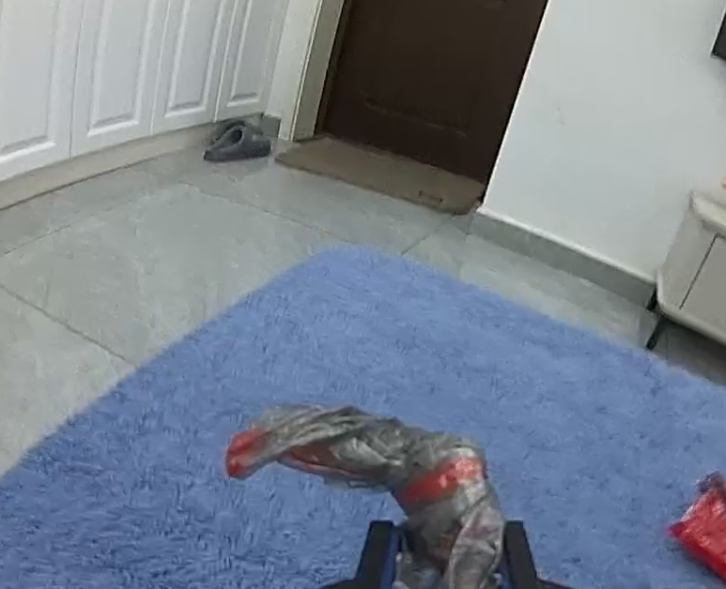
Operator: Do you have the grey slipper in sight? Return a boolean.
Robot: true
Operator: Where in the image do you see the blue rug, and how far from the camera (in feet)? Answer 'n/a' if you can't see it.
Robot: (x=128, y=552), 0.6 ft
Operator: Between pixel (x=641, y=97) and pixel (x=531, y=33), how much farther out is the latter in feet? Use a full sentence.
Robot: Seen from the camera, pixel (x=531, y=33) lies further off than pixel (x=641, y=97) by about 2.0 ft.
